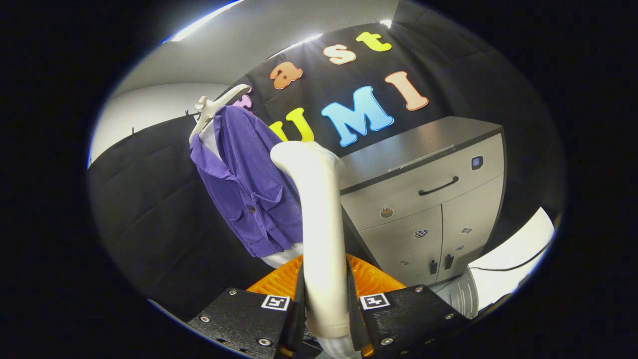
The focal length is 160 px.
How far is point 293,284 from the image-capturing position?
8.7 cm

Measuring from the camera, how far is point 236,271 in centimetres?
85.4

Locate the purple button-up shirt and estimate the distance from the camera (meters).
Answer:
[248,194], 0.453 meters

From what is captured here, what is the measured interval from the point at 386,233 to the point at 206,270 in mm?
1071

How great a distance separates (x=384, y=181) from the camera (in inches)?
14.02

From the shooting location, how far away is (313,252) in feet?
0.359

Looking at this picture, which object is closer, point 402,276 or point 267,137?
point 267,137

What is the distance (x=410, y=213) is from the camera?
379 mm

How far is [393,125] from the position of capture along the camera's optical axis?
2.577 feet

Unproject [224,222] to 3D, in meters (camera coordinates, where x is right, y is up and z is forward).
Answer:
(-0.689, -0.289, 0.947)

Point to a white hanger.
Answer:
[212, 112]

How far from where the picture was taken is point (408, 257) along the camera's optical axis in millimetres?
470

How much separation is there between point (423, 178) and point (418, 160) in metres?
0.051

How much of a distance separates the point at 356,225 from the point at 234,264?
0.966m

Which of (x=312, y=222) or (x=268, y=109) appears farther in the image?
(x=268, y=109)

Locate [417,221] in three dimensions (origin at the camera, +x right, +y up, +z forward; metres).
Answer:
(0.252, -0.112, 0.386)

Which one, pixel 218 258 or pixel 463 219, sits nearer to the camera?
pixel 463 219

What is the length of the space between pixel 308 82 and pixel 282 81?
208 mm

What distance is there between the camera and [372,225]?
0.423 meters
